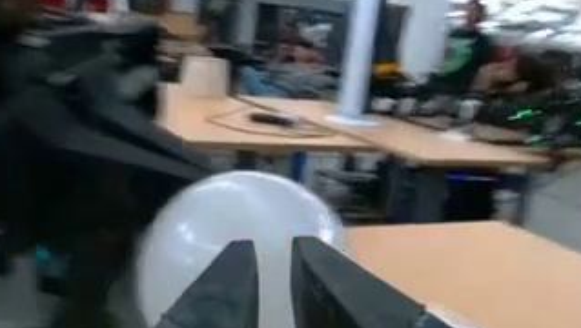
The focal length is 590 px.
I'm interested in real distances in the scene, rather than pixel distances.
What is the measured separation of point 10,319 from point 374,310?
2278 millimetres

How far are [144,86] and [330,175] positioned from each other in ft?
12.233

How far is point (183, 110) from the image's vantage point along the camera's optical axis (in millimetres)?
2404

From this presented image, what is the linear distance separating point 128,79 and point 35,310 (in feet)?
7.013

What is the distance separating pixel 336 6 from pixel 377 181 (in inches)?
73.47

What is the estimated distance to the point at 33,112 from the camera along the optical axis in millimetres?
189

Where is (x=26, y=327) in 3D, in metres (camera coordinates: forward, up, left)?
(2.001, -0.582, 0.942)

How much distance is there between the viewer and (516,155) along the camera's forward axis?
2.848m

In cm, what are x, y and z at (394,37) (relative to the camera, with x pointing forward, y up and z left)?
(401.1, 83.2, -66.4)

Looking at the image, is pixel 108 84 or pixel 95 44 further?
pixel 95 44

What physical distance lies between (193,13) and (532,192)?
120.32 inches

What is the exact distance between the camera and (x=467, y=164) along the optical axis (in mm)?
2534

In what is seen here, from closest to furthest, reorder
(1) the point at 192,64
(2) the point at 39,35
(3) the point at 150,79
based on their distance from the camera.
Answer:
1. (2) the point at 39,35
2. (3) the point at 150,79
3. (1) the point at 192,64

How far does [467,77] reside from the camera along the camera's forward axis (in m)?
3.885

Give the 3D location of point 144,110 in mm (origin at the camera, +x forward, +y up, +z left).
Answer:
(288, 27, 73)

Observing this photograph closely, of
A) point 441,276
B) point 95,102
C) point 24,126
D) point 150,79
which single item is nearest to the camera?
point 24,126

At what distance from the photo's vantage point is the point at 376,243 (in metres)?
1.249

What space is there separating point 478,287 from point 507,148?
2022mm

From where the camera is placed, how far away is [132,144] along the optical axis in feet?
0.658

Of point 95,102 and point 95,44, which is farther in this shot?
point 95,44

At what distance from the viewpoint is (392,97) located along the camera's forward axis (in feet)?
12.942

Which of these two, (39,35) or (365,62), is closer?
(39,35)

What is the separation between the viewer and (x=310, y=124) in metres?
2.618
